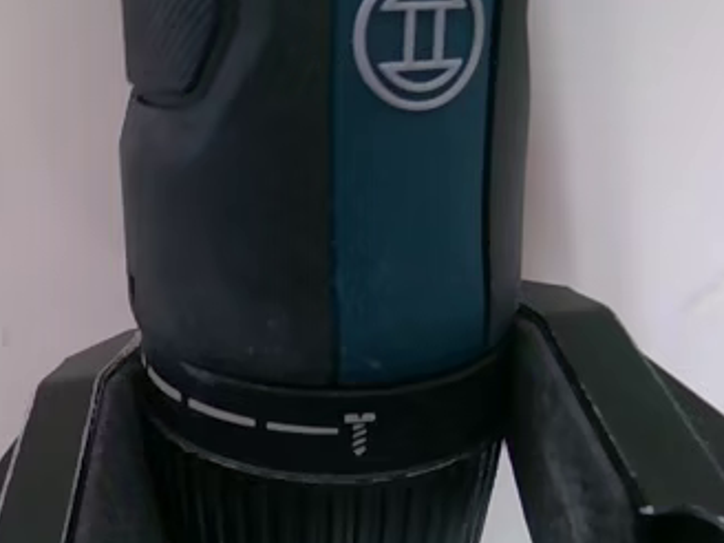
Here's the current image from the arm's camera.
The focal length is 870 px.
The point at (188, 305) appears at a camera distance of 7 cm.
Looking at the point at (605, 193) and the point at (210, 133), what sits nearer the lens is the point at (210, 133).
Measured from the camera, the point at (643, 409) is 7 cm away.
